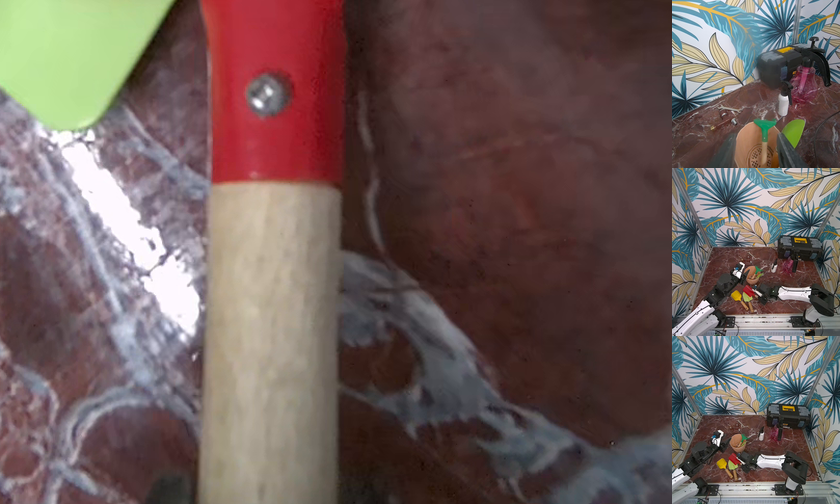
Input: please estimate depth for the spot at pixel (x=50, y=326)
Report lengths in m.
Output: roughly 0.120 metres
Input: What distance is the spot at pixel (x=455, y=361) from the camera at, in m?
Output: roughly 0.118 metres
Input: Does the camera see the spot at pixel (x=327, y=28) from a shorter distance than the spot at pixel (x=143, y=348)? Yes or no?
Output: yes
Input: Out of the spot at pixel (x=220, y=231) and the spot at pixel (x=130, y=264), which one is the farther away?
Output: the spot at pixel (x=130, y=264)
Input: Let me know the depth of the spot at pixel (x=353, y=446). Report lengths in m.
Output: roughly 0.122 metres
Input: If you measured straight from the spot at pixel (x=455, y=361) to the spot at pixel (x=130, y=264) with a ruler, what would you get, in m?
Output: roughly 0.055 metres
